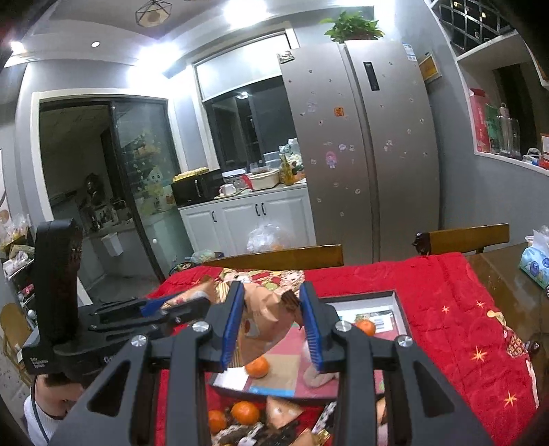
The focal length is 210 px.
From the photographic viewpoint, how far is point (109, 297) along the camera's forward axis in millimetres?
2051

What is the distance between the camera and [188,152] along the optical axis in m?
2.126

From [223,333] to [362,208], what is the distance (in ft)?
4.233

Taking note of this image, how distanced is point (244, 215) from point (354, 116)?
3.948 ft

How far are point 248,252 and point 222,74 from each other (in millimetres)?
1881

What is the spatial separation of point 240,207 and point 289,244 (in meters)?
0.527

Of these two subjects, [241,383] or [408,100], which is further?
[408,100]

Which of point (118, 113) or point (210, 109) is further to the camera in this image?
point (210, 109)

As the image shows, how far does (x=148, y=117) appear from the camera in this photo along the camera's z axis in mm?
1689

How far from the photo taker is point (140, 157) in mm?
1640

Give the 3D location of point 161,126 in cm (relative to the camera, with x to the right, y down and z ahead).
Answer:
(-121.9, -116.2, 188.7)

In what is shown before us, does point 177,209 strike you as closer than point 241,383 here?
No

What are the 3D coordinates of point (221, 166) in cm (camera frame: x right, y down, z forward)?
(-55.7, -71.9, 219.8)

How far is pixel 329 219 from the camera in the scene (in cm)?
130.3

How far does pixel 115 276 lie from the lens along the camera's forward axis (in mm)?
2632

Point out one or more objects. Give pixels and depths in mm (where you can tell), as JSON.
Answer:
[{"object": "box", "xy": [397, 309], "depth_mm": 322}, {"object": "brown crumpled snack packet", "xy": [263, 316], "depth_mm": 117}, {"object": "plush toy", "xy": [317, 377], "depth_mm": 248}, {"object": "tissue pack", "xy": [535, 264]}]

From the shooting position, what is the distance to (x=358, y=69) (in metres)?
0.875

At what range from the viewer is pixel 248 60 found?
1.596 metres
